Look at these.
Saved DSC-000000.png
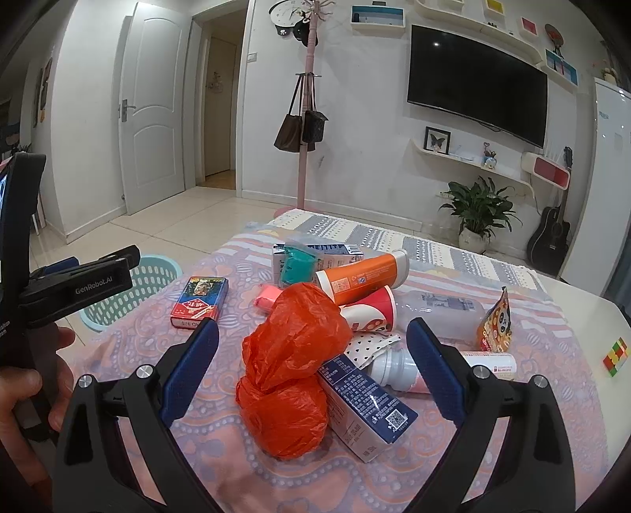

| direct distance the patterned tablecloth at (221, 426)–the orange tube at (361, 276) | 9.1 in. |
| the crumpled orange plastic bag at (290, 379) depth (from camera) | 6.2 in. |
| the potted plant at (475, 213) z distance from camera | 47.9 in. |
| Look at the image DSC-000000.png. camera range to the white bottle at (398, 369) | 8.0 in. |
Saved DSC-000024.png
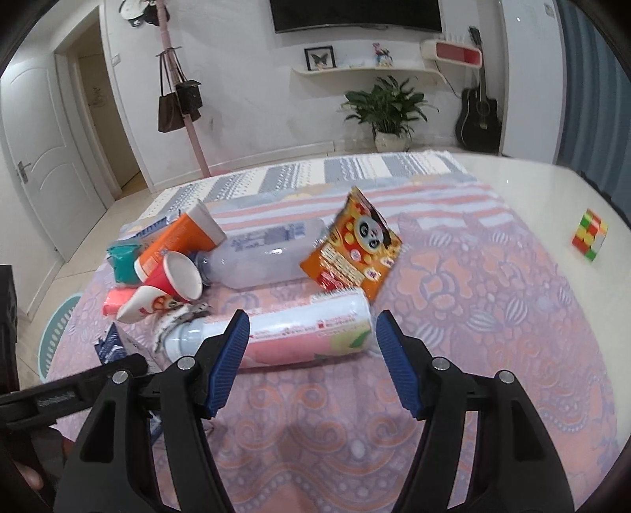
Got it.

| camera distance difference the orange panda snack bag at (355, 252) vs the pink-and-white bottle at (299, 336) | 2.9 in. |
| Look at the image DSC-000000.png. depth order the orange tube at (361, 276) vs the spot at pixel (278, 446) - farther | The orange tube at (361, 276). |
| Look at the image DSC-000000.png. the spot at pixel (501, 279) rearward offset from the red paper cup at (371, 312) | 8.0 in. |
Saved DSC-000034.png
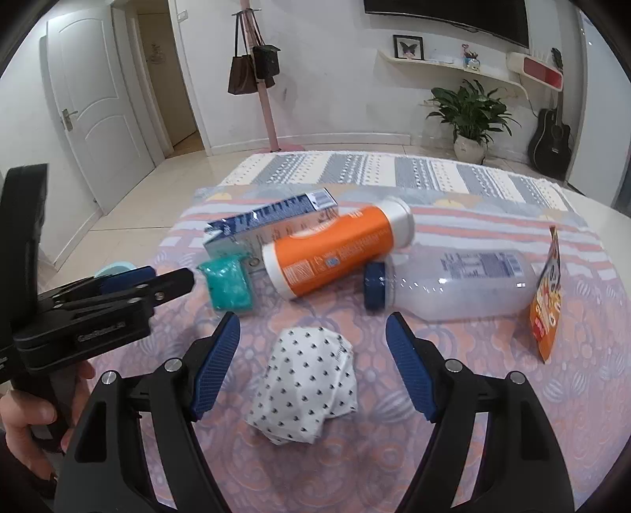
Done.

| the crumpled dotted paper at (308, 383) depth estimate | 5.8 in. |
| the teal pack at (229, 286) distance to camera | 7.9 in. |
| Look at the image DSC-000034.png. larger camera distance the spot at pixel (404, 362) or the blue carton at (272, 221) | The blue carton at (272, 221). |
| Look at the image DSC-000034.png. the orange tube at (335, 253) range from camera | 7.0 in. |
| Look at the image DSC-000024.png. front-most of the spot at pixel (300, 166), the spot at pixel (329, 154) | The spot at pixel (300, 166). |
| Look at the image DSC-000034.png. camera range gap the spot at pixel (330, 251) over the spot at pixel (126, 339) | 3.6 in. |
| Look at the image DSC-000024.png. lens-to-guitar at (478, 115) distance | 49.3 in. |
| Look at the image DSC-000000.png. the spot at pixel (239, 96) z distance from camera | 64.8 in. |
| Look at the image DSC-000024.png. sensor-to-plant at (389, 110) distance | 44.8 in. |
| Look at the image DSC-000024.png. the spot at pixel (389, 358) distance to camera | 3.7 in. |
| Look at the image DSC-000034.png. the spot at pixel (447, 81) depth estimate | 41.1 in. |
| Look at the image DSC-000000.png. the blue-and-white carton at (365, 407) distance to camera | 5.8 in. |
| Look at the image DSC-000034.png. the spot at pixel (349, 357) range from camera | 6.8 in. |
